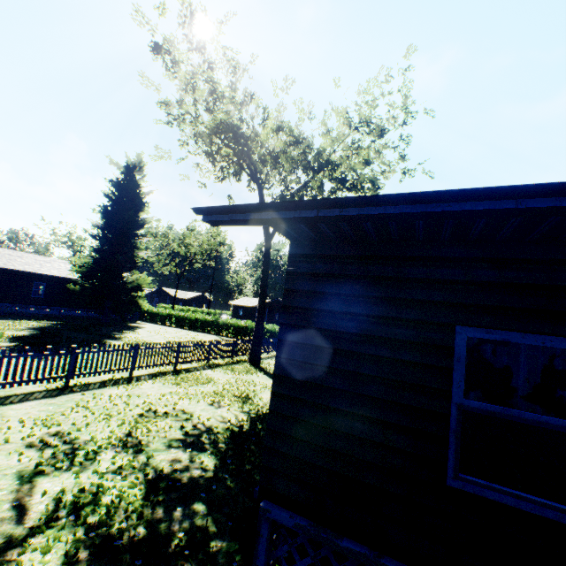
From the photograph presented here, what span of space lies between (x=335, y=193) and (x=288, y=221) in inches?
611

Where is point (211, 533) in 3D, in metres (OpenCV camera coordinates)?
(-1.09, 3.83, 4.32)

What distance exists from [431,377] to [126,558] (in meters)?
4.54

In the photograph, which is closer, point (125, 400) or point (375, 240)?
point (375, 240)

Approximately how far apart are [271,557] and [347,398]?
7.43 ft

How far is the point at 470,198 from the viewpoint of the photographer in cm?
204

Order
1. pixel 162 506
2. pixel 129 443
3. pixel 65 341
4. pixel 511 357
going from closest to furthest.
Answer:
pixel 162 506 < pixel 129 443 < pixel 511 357 < pixel 65 341

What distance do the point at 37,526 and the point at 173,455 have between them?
2.49 meters

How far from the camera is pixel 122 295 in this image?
112 ft

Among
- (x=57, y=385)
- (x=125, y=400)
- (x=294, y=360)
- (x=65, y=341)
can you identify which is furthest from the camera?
(x=65, y=341)

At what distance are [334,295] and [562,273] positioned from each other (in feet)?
7.34

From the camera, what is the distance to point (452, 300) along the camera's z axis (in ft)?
10.1

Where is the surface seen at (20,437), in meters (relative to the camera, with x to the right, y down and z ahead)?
(-5.86, 3.45, 6.32)

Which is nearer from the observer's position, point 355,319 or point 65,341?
point 355,319

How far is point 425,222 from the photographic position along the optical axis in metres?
2.73

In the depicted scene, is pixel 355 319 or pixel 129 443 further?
pixel 129 443

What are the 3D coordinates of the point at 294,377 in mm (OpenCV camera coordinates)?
(156, 1232, 3703)

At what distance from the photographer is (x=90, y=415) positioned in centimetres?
789

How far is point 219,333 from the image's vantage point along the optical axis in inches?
1364

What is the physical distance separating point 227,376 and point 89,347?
6238mm

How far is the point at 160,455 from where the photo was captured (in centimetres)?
629

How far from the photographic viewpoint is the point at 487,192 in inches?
77.1

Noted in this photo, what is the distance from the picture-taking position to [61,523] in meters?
4.17
